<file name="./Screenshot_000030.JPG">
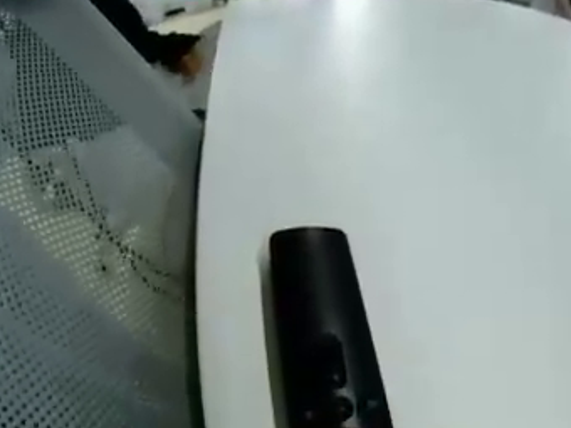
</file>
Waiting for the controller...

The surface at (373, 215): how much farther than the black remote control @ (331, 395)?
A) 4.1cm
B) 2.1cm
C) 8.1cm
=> C
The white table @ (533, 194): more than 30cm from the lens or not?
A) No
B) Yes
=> A
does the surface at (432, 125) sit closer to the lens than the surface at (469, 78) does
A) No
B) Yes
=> B
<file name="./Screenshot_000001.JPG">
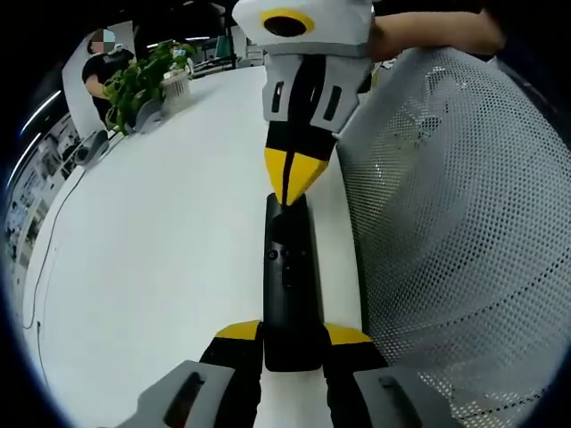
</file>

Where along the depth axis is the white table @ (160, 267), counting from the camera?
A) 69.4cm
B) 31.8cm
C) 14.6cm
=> C
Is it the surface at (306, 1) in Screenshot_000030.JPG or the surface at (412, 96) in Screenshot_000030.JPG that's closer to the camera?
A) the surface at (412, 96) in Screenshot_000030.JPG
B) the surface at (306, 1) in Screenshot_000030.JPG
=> A
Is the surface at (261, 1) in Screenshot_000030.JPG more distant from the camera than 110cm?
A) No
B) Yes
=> A
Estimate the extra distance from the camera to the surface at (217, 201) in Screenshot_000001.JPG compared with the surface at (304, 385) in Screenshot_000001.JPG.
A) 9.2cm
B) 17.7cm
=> A
